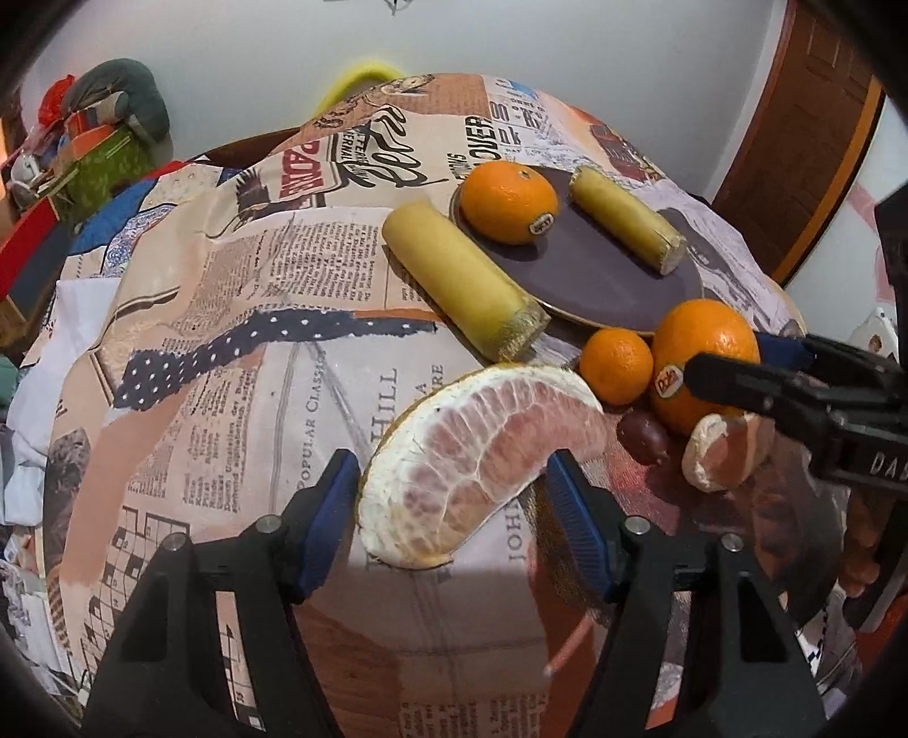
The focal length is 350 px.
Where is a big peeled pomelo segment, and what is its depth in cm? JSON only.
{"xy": [474, 441], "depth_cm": 12.2}
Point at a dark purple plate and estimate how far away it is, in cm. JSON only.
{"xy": [575, 267], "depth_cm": 21.8}
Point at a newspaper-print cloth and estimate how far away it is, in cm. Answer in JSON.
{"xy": [266, 336], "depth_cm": 14.6}
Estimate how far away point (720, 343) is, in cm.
11.7
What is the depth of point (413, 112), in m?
0.412
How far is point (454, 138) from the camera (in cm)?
39.5
